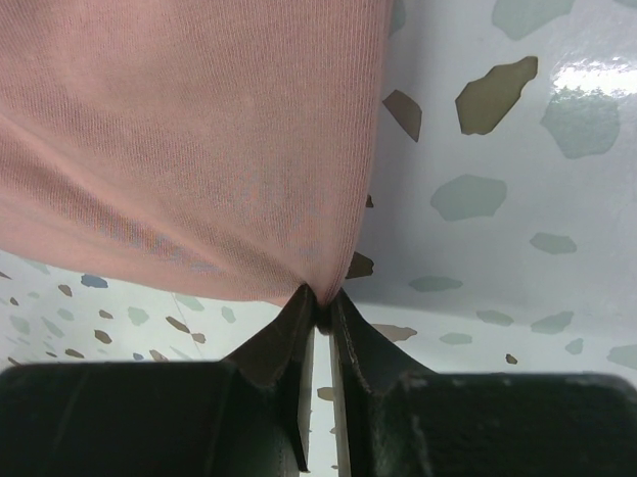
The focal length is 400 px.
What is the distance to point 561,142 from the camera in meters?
0.091

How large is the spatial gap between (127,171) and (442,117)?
0.103m

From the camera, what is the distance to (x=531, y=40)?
0.081 meters

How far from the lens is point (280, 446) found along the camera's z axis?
6.4cm

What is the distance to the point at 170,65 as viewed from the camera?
10.8cm

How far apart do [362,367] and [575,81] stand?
0.241 feet

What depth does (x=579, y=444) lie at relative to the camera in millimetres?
29

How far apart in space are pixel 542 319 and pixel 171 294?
154 mm

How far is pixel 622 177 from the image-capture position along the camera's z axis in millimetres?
92

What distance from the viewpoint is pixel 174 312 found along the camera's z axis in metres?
0.198

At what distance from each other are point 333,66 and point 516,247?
0.232 feet

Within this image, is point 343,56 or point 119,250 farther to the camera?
point 119,250

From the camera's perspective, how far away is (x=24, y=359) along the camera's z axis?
32.7 cm

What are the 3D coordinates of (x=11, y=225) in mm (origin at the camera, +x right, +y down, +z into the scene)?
(-140, -6, 184)

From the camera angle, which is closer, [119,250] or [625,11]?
[625,11]

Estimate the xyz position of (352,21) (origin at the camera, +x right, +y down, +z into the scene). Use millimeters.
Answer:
(7, -47, 87)

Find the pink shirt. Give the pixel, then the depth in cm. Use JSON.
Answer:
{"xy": [194, 128], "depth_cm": 12.1}

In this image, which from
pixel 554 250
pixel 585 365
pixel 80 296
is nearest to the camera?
pixel 554 250
